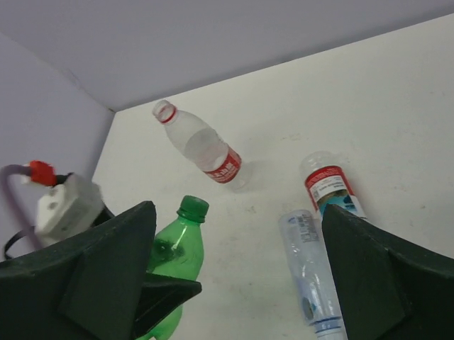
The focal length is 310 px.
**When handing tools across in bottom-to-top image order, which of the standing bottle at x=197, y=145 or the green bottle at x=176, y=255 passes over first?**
the green bottle

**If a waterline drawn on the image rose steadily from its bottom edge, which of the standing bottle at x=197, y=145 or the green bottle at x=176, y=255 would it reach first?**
the green bottle

